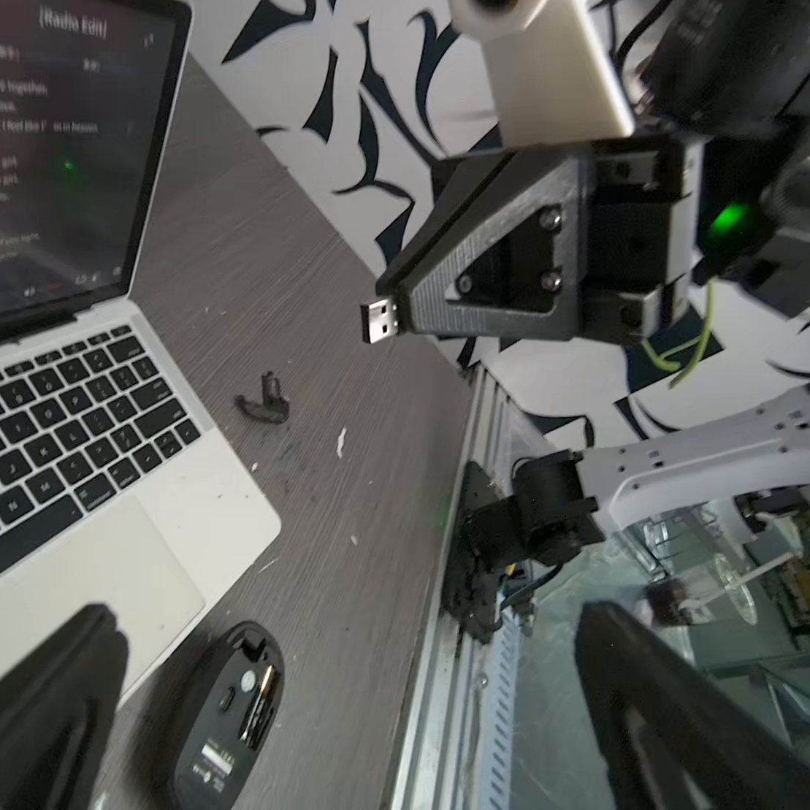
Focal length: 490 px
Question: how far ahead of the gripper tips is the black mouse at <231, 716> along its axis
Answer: 4.1 in

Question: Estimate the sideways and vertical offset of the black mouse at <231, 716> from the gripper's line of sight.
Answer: left by 2.5 in / down by 8.6 in

